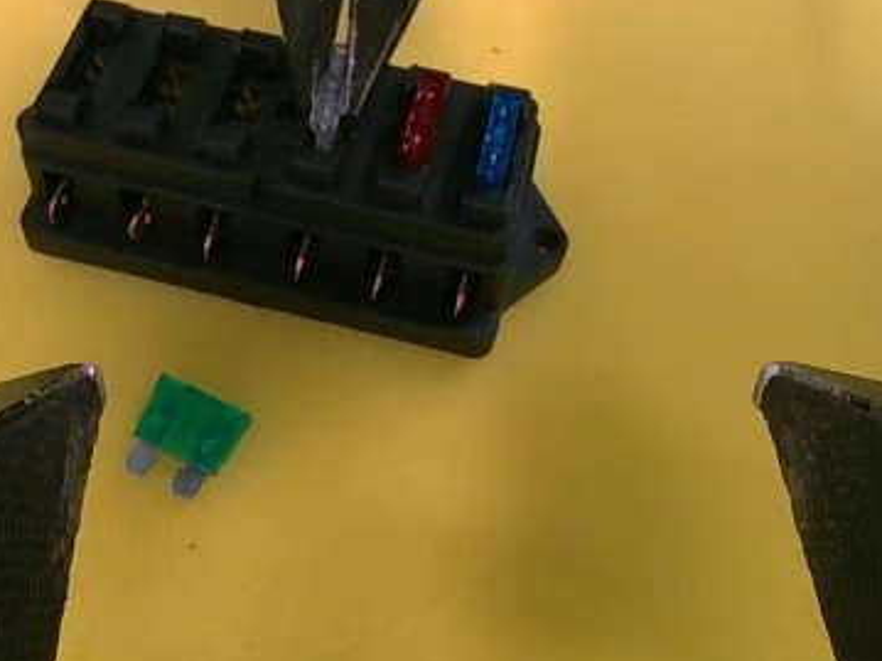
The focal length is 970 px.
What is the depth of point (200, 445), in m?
0.169
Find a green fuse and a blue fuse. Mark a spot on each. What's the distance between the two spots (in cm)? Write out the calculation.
Green fuse: pixel (187, 426), depth ≈ 17.0 cm
Blue fuse: pixel (504, 114), depth ≈ 17.0 cm
Offset across the image ≈ 7.8 cm
Depth offset = 17.0 - 17.0 = 0.0 cm
Distance = √(offset across the image² + depth offset²) = √(7.8² + 0.0²) = 7.8 cm
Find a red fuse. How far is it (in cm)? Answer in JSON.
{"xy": [428, 99], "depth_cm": 17.0}
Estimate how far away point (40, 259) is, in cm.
19.4
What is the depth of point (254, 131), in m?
0.172
